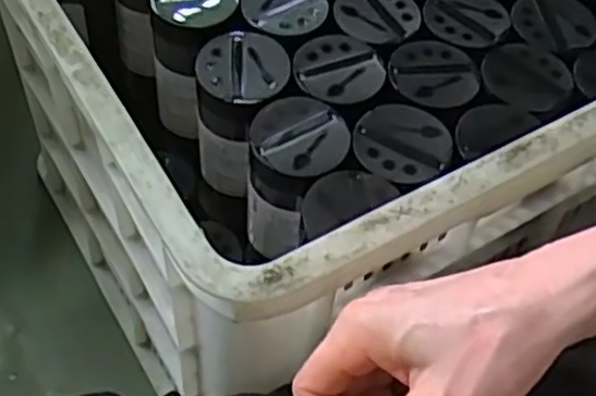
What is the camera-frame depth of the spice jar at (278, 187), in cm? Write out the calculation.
Edges: (327, 104), (253, 247)
Physical size across the view ≈ 11.1 cm
Size in pixels = √((327 − 253)² + (247 − 104)²) = 161 px
Focal length ≈ 810 px
Depth = focal length × physical size / size in pixels = 810 × 11.1 / 161 = 55.8 cm
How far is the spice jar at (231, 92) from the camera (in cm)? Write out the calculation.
Edges: (238, 31), (238, 140)
Physical size across the view ≈ 8.0 cm
Size in pixels = 140 − 31 = 109 px
Depth = focal length × physical size / size in pixels = 810 × 8.0 / 109 = 59.4 cm
